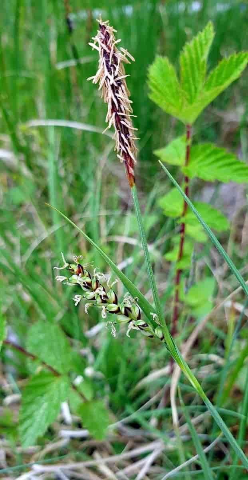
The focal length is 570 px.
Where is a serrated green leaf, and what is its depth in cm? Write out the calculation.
Pixel: (195, 63)
Endpoints: (187, 101), (209, 21)
Span in pixels = sqrt((209 - 187)^2 + (101 - 21)^2) = 83 px
Actual span ≈ 1.9 cm
Depth = focal length * actual span / span in pixels = 570 * 1.9 / 83 = 13.0 cm
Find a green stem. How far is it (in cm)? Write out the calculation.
Pixel: (146, 255)
Endpoints: (133, 186), (163, 324)
Span in pixels = sqrt((163 - 133)^2 + (324 - 186)^2) = 141 px
Actual span ≈ 2.3 cm
Depth = focal length * actual span / span in pixels = 570 * 2.3 / 141 = 9.3 cm
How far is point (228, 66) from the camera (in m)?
0.127
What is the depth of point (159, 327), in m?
0.097
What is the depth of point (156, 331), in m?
0.095
